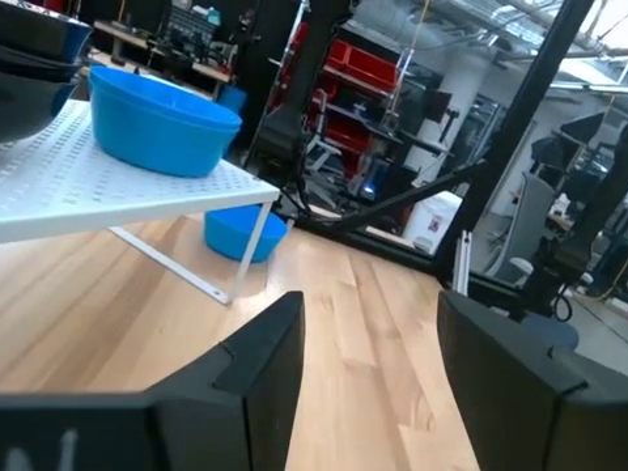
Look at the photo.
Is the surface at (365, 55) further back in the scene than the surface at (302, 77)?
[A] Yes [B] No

[A]

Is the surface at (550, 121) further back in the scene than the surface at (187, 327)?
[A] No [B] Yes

[B]

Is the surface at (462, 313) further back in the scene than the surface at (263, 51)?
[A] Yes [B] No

[B]

